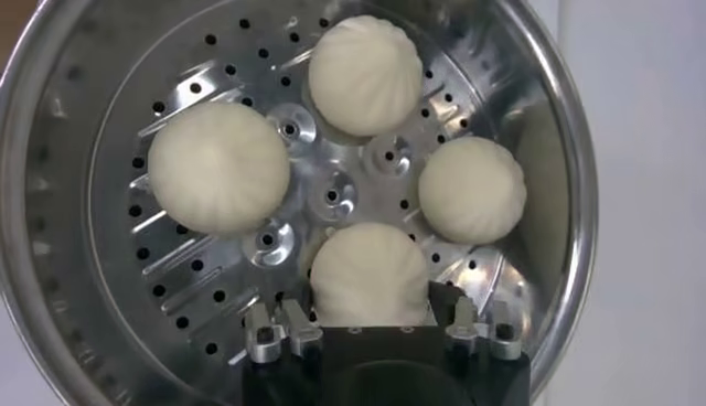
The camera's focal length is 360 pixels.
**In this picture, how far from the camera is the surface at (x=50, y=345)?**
Roughly 13.6 cm from the viewpoint.

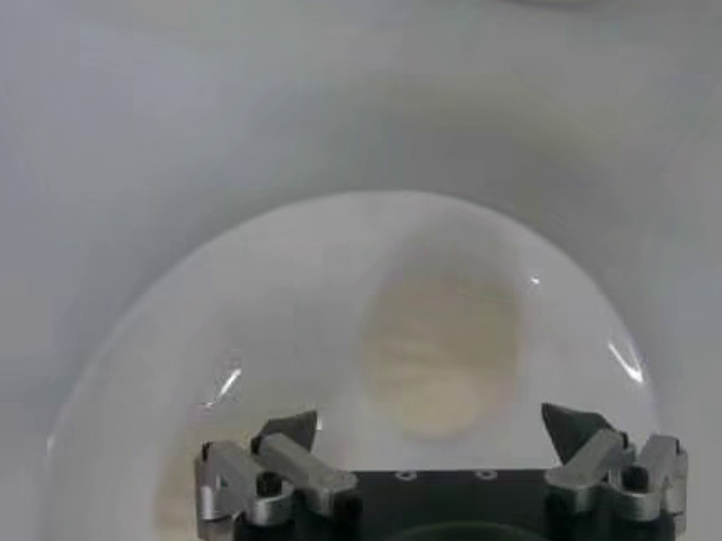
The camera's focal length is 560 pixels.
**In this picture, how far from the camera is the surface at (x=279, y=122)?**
Roughly 28.2 cm from the viewpoint.

